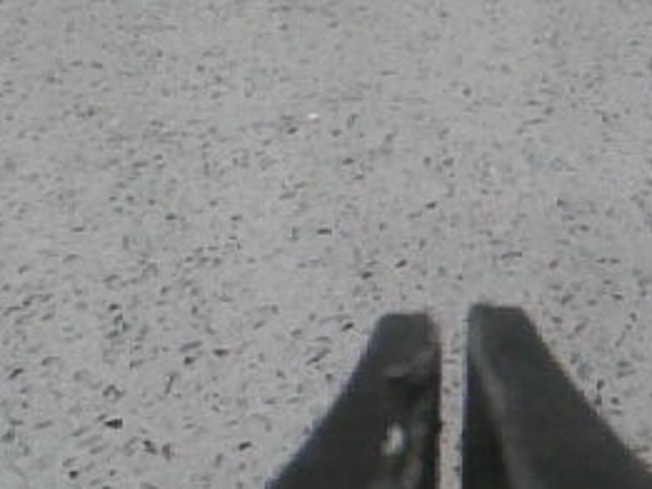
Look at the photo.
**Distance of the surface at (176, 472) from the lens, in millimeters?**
201 millimeters, roughly.

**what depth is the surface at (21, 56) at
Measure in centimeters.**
The surface at (21, 56) sits about 33.0 centimeters away.

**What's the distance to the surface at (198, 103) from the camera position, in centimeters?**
I'd say 29.8 centimeters.

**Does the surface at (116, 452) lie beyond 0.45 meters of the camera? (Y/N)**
N

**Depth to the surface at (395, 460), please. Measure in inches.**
Approximately 3.4 inches.

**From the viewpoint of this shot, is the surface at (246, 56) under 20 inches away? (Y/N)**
Y

